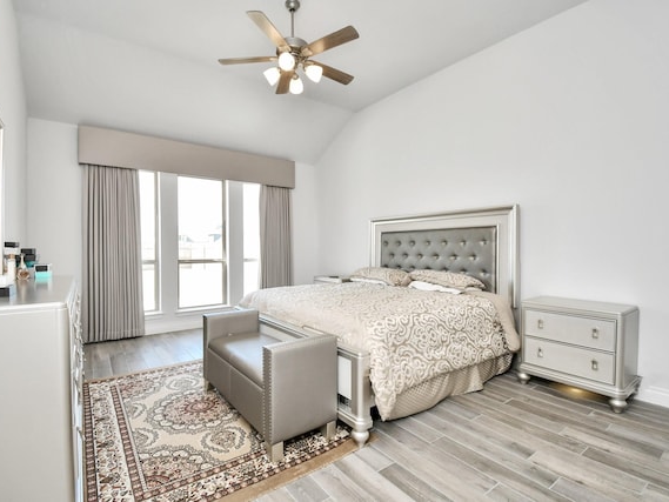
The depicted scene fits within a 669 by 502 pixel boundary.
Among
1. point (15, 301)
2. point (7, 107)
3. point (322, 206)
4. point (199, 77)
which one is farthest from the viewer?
point (322, 206)

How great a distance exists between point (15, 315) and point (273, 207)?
14.4ft

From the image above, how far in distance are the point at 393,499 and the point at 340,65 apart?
376 cm

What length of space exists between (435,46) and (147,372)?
404 cm

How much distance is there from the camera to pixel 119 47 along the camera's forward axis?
3232 millimetres

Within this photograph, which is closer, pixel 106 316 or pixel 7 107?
pixel 7 107

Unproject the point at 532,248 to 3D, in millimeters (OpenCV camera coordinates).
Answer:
(1744, -21, 3142)

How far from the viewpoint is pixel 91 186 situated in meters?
3.87

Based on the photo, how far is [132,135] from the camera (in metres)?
4.01

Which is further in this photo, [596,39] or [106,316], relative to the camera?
[106,316]

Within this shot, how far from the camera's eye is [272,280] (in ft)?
17.3

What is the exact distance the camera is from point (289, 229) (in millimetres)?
5475

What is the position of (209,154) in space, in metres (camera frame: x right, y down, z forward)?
(-1.67, -1.28, 4.58)

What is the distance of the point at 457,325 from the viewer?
8.25ft

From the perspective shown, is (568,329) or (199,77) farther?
(199,77)

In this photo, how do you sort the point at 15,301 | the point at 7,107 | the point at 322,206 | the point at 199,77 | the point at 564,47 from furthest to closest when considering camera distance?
the point at 322,206
the point at 199,77
the point at 564,47
the point at 7,107
the point at 15,301

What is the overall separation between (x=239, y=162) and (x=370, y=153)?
72.4 inches

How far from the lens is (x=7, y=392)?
0.98 m

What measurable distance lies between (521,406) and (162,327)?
13.2 ft

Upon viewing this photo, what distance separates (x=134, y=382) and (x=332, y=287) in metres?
1.90

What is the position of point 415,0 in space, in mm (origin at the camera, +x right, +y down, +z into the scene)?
(634, -1970, 2761)

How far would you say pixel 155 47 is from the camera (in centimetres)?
333

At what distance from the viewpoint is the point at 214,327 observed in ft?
8.59
